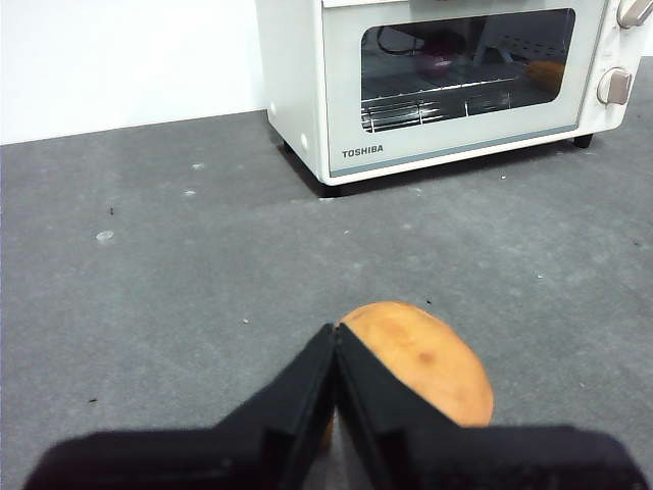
pixel (213, 89) z distance from camera: 28.3 inches
the oven at (297, 83) distance from viewpoint: 17.1 inches
more distant: pixel (159, 185) or pixel (314, 85): Pixel (159, 185)
